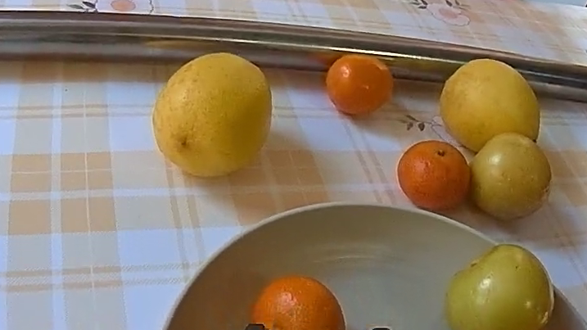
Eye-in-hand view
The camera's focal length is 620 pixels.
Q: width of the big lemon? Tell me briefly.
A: Looks like 5.5cm.
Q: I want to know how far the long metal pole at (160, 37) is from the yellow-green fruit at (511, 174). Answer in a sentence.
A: They're about 20.3cm apart.
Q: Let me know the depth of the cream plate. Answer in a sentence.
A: The cream plate sits about 26.7cm away.
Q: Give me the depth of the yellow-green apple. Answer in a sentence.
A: Its depth is about 23.6cm.
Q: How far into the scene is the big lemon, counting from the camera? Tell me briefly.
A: Approximately 26.1cm.
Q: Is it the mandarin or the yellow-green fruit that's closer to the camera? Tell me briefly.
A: The mandarin.
